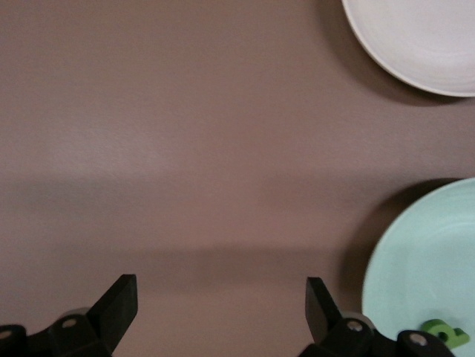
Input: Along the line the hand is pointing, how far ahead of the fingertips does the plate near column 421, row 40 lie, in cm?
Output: approximately 8.8 cm
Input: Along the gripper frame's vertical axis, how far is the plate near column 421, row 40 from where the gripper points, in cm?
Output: 17.2 cm up
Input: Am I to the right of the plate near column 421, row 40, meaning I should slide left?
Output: nope
